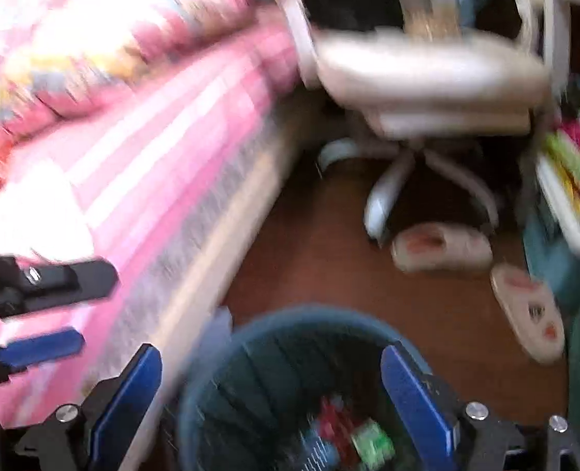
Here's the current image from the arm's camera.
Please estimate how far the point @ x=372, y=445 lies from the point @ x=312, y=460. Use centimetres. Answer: 9.9
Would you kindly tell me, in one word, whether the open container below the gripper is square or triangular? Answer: Round
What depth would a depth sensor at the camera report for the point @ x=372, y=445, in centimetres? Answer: 38.0
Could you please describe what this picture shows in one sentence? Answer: A gripper is held above a dark round bin with a few colourful items inside, in a room with a bed, a swivel chair and a pair of slippers on the floor.
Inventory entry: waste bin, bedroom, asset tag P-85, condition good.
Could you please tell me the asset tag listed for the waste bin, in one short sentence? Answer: The asset tag is P-85.
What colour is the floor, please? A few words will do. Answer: Dark reddish brown
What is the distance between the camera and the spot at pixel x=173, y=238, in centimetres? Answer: 45.0
